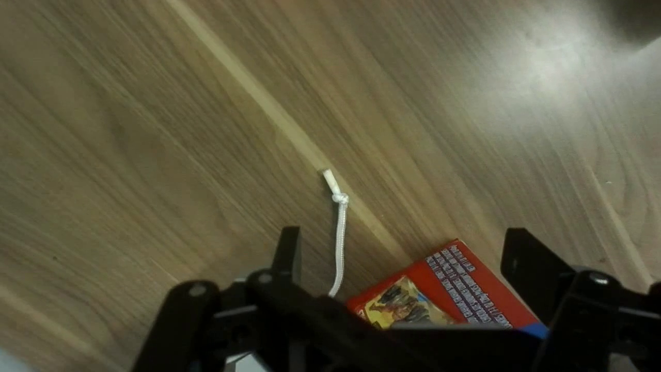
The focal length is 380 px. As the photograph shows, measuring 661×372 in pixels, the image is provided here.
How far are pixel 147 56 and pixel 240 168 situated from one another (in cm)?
9.9

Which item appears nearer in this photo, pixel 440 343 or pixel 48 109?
pixel 440 343

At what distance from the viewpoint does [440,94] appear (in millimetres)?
287

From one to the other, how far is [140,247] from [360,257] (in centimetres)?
18.3

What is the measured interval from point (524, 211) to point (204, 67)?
0.284 meters

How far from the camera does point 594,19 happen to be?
27.8cm

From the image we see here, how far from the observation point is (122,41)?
0.837 feet

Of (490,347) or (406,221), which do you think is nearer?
(490,347)

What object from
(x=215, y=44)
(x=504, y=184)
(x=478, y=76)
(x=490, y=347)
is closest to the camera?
(x=490, y=347)

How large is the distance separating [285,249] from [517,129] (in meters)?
0.243

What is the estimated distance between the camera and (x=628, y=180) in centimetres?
32.7

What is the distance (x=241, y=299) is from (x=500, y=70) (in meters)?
0.260

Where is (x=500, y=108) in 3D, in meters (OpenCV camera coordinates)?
(0.131, -0.062, 0.295)

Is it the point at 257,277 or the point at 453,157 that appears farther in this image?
the point at 453,157

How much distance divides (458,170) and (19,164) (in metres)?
0.334

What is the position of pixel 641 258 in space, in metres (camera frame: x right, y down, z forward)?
(0.292, 0.066, 0.358)

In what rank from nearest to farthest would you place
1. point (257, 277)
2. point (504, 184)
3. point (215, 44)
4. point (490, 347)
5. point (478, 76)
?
point (490, 347) < point (257, 277) < point (215, 44) < point (478, 76) < point (504, 184)

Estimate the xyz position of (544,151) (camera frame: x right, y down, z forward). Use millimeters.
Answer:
(174, -30, 311)

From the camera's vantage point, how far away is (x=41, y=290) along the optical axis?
316mm

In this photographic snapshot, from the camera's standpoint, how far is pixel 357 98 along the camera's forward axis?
0.927ft

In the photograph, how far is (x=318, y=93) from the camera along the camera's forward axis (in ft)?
0.916

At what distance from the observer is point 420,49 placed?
0.275m

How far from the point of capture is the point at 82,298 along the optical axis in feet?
1.059
